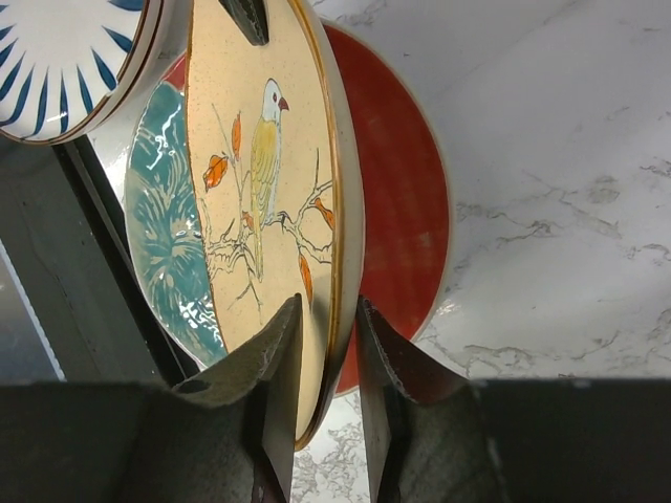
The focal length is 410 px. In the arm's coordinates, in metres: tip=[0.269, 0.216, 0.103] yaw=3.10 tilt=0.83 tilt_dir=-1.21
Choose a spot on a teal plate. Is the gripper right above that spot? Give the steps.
Teal plate: at (159, 199)
Going straight down, the gripper lands at: (328, 309)
Offset right in the picture ≈ -0.155 m
Offset up in the picture ≈ 0.043 m
Picture right, in the arm's axes = (cos(yaw), sin(yaw)) = (cos(3.10), sin(3.10)) = (-0.999, 0.042)
Picture up, in the arm's axes = (-sin(yaw), cos(yaw)) = (-0.042, -0.999)
Move = offset right × picture right + offset up × picture up = -0.155 × (-0.999, 0.042) + 0.043 × (-0.042, -0.999) = (0.153, -0.049) m
Target = tip + move = (0.269, 0.216) + (0.153, -0.049) = (0.422, 0.167) m
Distance to move = √(0.153² + (-0.049)²) = 0.161 m
Lined up (within 0.02 m)? 0.161 ≥ 0.02, so no
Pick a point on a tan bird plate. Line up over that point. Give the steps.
Tan bird plate: at (274, 157)
Going straight down, the gripper lands at: (328, 309)
Offset right in the picture ≈ -0.025 m
Offset up in the picture ≈ 0.056 m
Picture right, in the arm's axes = (cos(yaw), sin(yaw)) = (cos(3.10), sin(3.10)) = (-0.999, 0.042)
Picture up, in the arm's axes = (-sin(yaw), cos(yaw)) = (-0.042, -0.999)
Move = offset right × picture right + offset up × picture up = -0.025 × (-0.999, 0.042) + 0.056 × (-0.042, -0.999) = (0.023, -0.057) m
Target = tip + move = (0.269, 0.216) + (0.023, -0.057) = (0.292, 0.159) m
Distance to move = √(0.023² + (-0.057)²) = 0.061 m
Lined up already (within 0.02 m)? 0.061 ≥ 0.02, so no
